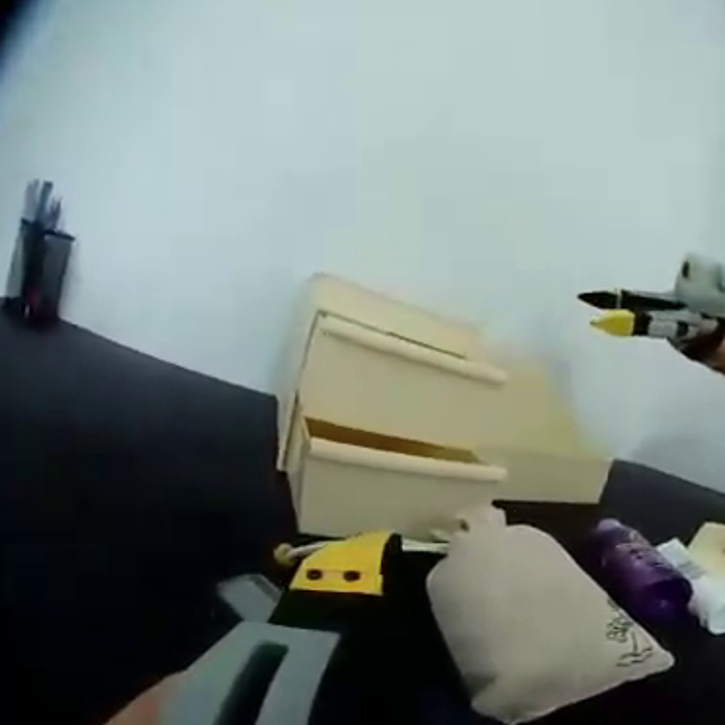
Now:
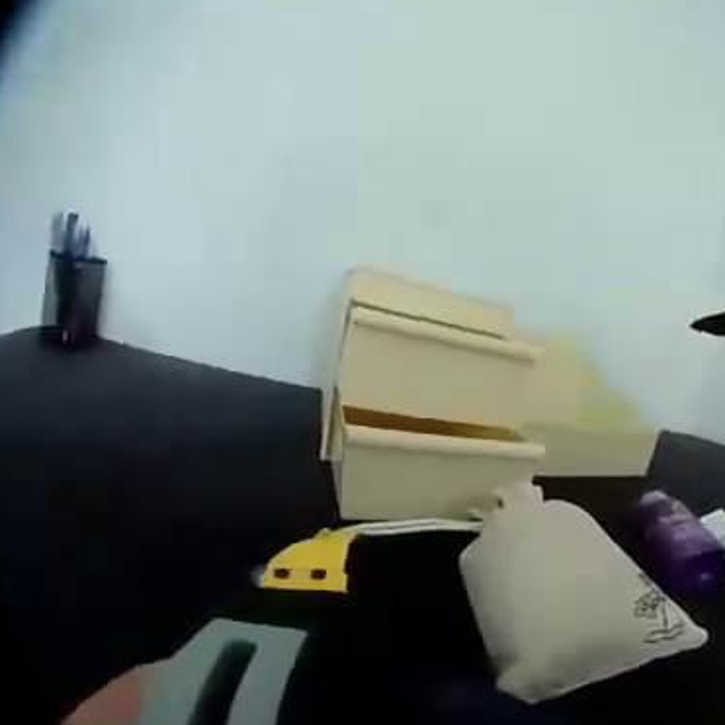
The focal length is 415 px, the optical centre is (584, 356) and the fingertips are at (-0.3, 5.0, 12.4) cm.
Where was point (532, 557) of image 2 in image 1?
[503, 579]
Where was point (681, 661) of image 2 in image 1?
[650, 684]
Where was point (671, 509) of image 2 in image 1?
[627, 537]
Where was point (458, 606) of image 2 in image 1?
[422, 627]
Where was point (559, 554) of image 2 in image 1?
[532, 576]
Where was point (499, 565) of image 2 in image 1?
[469, 587]
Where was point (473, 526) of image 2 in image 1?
[440, 548]
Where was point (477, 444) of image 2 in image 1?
[439, 465]
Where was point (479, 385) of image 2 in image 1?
[443, 405]
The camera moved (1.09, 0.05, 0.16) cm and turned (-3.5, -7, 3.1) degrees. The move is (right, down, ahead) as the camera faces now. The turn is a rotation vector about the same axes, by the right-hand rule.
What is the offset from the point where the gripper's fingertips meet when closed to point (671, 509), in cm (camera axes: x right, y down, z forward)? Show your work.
Same point in image 1: (627, 537)
Lens distortion: too large to triangulate
Estimated depth ≈ 27.9 cm
Right of the camera ≈ 6.2 cm
Down from the camera ≈ 10.9 cm
From the fingertips = (right, down, depth) − fingertips = (6.2, 10.9, 27.9) − (-0.3, 5.0, 12.4) = (6.5, 5.9, 15.5) cm
Between the fingers? no
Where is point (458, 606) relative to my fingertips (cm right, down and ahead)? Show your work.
Same point in image 1: (422, 627)
Lens distortion: too large to triangulate
Estimated depth ≈ 15.3 cm
Right of the camera ≈ -5.6 cm
Down from the camera ≈ 11.0 cm
From the fingertips = (right, down, depth) − fingertips = (-5.6, 11.0, 15.3) − (-0.3, 5.0, 12.4) = (-5.3, 6.0, 2.9) cm
Between the fingers? no
